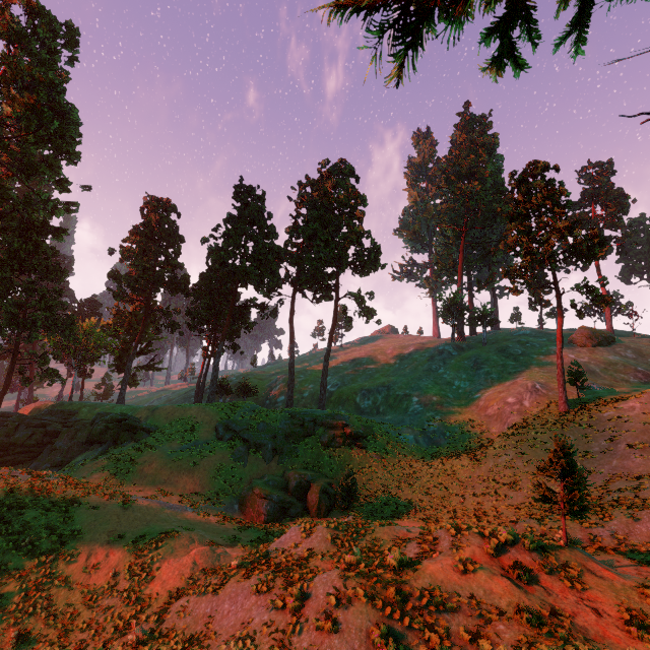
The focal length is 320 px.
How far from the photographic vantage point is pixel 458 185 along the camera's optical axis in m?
61.6

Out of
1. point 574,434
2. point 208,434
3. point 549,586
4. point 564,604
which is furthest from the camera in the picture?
point 208,434

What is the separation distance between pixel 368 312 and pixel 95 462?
113ft

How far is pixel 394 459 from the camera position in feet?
101

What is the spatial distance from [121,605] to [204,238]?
122 ft

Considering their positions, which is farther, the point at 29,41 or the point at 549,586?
the point at 29,41

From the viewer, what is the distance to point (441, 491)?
2580 centimetres

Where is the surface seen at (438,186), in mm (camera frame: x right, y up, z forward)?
(23324, 28553, 66938)

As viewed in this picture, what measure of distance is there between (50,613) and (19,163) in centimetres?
4547

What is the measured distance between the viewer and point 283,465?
30062mm

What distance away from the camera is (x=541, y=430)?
26.4 meters

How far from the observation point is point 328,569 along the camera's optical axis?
41.4 feet

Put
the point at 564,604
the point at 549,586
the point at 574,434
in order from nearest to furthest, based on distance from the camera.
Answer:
the point at 564,604 < the point at 549,586 < the point at 574,434

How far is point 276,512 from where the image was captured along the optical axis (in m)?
24.5

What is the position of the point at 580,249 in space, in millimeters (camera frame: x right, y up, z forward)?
(21392, 6337, 27219)

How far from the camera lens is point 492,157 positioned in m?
65.2

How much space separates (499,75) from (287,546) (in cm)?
2198

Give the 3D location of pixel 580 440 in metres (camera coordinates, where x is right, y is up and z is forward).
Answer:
(19.10, -8.62, 24.30)

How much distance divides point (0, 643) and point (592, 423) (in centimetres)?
3653

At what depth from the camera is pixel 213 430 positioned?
32.3m

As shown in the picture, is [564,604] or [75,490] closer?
[564,604]

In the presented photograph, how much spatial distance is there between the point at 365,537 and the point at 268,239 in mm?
38307

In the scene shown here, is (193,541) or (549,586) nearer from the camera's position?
(549,586)
